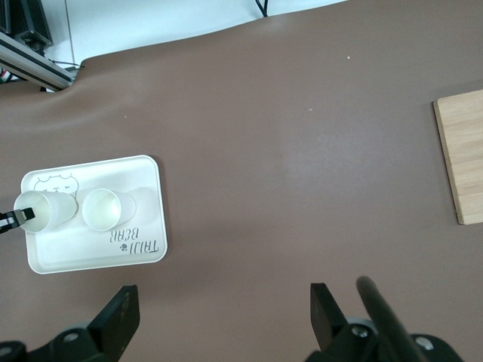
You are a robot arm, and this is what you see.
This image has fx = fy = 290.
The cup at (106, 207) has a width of 8.8 centimetres.
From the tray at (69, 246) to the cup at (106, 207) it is 12.7 centimetres.
